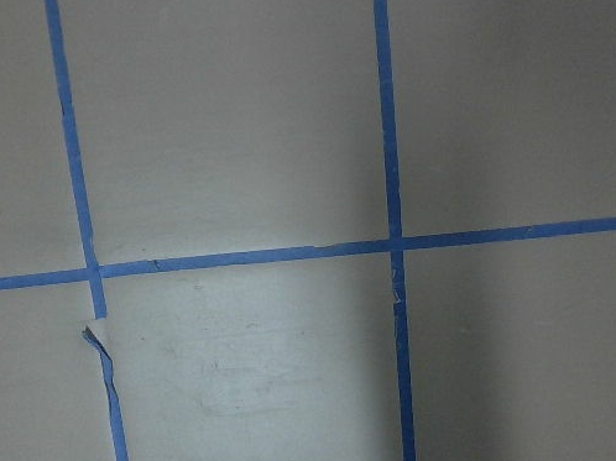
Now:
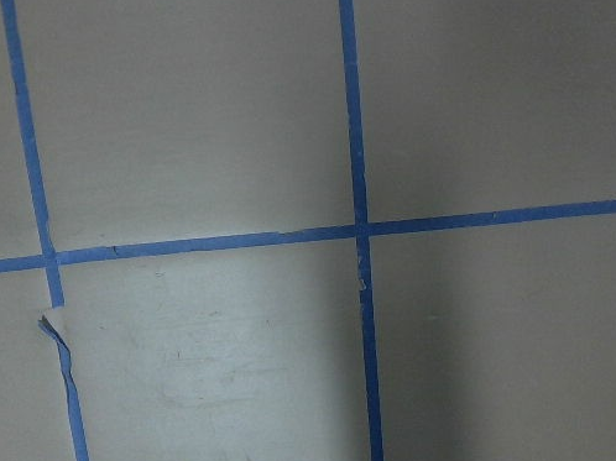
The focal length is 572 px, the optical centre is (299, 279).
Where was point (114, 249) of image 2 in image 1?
[155, 262]
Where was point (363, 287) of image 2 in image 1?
[397, 300]
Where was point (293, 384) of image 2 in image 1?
[328, 395]
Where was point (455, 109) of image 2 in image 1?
[490, 125]
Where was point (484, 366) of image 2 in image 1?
[517, 379]
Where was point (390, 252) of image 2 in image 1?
[424, 266]
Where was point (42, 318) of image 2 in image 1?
[86, 329]
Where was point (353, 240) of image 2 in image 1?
[387, 254]
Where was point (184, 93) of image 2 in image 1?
[224, 111]
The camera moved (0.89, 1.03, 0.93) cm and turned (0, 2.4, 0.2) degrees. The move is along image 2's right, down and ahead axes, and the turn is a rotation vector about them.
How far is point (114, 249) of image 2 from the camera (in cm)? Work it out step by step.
Same point in image 1: (155, 262)
Lens distortion: small
Corrected for the turn = (155, 262) rotated by (0, -2.4, -0.2) degrees = (129, 262)
Disparity in x = 129 - 114 = 15 px
Pixels from centre = 129 - 299 = -170 px
Depth = (focal length * move right - pixels from centre * move ahead) / disparity = (572 * 0.89 - (-170) * 0.93) / 15 = (509.08 - (-158.1)) / 15 = 667.18 / 15 = 44.5 cm
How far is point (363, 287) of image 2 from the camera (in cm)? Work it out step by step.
Same point in image 1: (397, 300)
Lens distortion: small
Corrected for the turn = (397, 300) rotated by (0, -2.4, -0.2) degrees = (373, 300)
Disparity in y = 300 - 287 = 13 px
Pixels from centre = 300 - 279 = 21 px
Depth = (focal length * move down - pixels from centre * move ahead) / disparity = (572 * 1.03 - 21 * 0.93) / 13 = (589.16 - 19.53) / 13 = 569.63 / 13 = 43.8 cm
